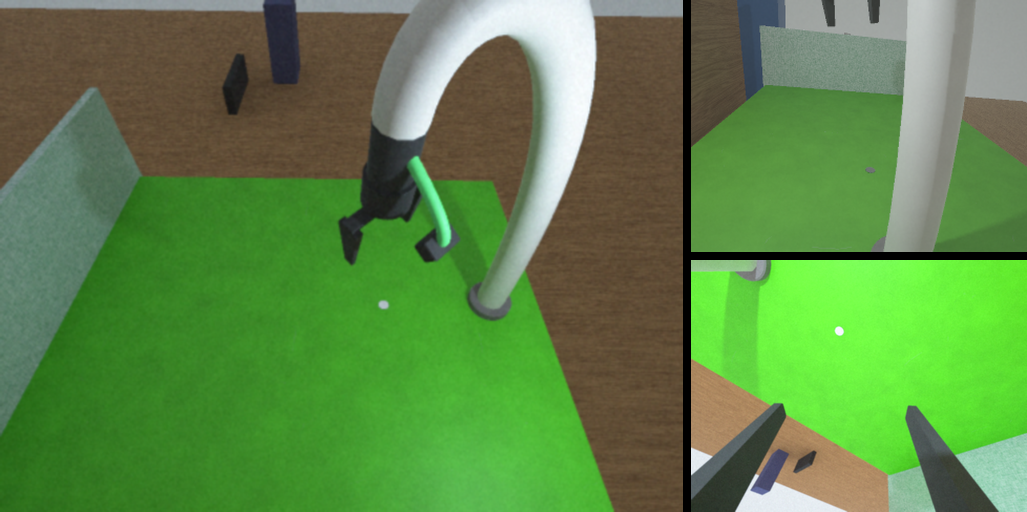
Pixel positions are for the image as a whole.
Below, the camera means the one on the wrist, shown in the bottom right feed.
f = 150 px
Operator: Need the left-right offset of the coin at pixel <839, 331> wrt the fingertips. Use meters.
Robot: left: 0.039 meters
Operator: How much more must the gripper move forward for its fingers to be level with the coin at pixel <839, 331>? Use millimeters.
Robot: approx. 297 millimeters
